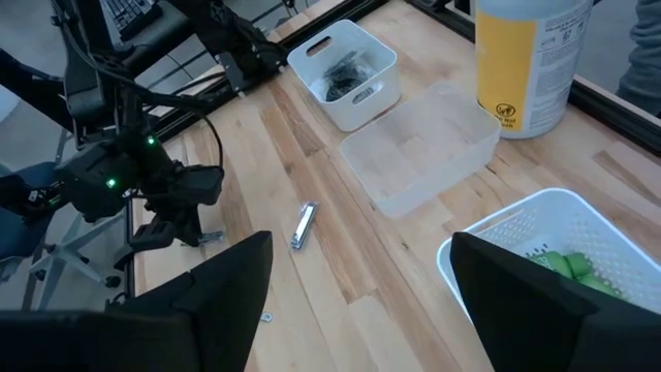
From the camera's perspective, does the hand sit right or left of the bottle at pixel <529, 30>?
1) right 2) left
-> 2)
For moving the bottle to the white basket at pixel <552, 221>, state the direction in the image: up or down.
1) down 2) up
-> 1)
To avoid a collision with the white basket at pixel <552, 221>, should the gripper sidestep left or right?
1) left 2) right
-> 1)
